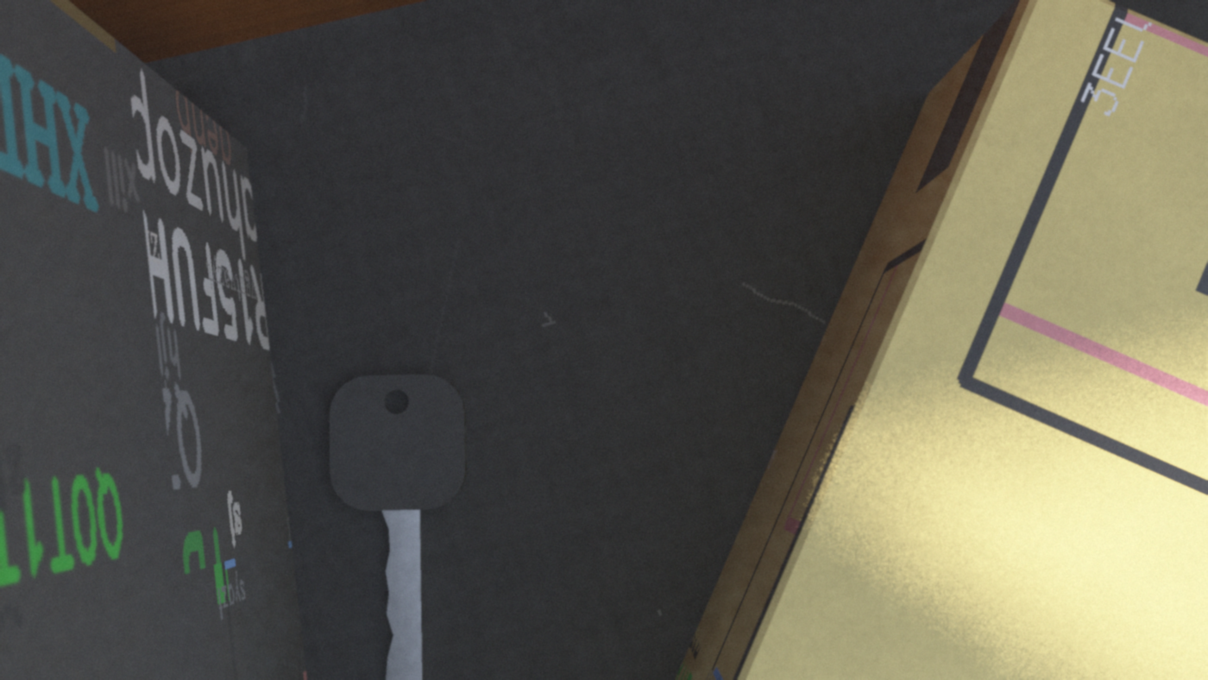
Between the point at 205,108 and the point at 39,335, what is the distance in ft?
0.371

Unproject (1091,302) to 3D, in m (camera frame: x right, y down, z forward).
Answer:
(0.059, -0.005, 0.181)

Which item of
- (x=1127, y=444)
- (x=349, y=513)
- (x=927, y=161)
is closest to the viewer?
(x=1127, y=444)

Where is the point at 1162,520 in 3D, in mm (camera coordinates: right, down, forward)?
(67, 22, 179)

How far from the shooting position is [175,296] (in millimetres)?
194

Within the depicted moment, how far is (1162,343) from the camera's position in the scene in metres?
0.181

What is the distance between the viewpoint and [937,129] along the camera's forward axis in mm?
217

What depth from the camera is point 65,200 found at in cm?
15.6

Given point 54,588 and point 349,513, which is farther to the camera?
point 349,513

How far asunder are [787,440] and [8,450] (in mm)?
130

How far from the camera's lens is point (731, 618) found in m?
0.208

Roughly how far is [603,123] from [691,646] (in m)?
0.087

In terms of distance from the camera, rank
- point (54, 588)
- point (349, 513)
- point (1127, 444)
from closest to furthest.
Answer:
point (54, 588) → point (1127, 444) → point (349, 513)

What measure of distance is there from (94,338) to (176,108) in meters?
0.057

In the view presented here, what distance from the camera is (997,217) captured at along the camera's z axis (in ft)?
0.597

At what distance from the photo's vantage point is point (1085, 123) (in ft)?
0.599

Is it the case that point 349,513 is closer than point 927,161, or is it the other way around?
point 927,161

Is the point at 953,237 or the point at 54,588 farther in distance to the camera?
the point at 953,237

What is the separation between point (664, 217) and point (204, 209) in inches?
2.97

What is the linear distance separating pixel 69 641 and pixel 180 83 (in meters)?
0.132

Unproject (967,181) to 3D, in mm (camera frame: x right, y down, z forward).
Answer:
(44, -19, 182)

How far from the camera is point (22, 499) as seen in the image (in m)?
0.135

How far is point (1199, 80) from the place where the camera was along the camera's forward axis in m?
0.183
